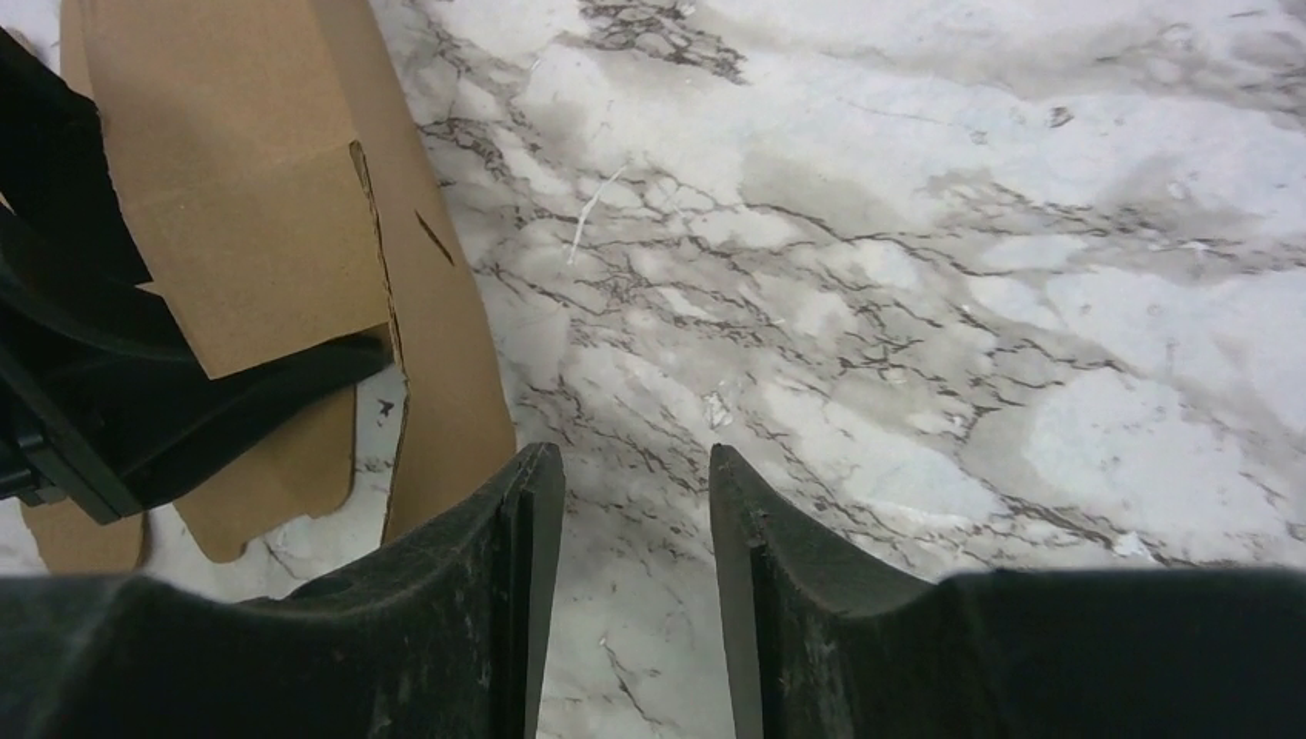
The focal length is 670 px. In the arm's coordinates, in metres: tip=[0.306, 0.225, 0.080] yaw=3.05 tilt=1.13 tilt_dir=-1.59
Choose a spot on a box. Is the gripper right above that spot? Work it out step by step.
Box: pixel (270, 168)
Going straight down, the gripper lands at: (673, 482)
Offset right in the picture: about -0.071 m
Offset up in the picture: about 0.058 m
Picture right, in the arm's axes = (cos(yaw), sin(yaw)) = (cos(3.05), sin(3.05)) = (-0.996, 0.091)
Picture up, in the arm's axes = (-sin(yaw), cos(yaw)) = (-0.091, -0.996)
Move = offset right * picture right + offset up * picture up = -0.071 * (-0.996, 0.091) + 0.058 * (-0.091, -0.996) = (0.065, -0.064) m
Goal = tip + move = (0.306, 0.225) + (0.065, -0.064) = (0.371, 0.161) m
Length of the move = sqrt(0.065^2 + (-0.064)^2) = 0.091 m
Lined up (within 0.02 m)? 0.091 >= 0.02, so no
